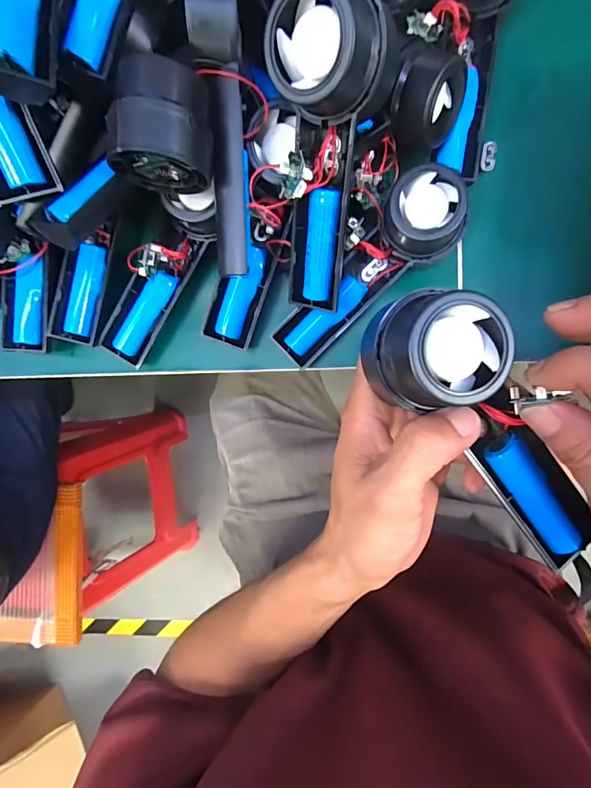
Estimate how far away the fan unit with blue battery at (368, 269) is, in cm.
28.1
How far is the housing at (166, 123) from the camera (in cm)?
21.8
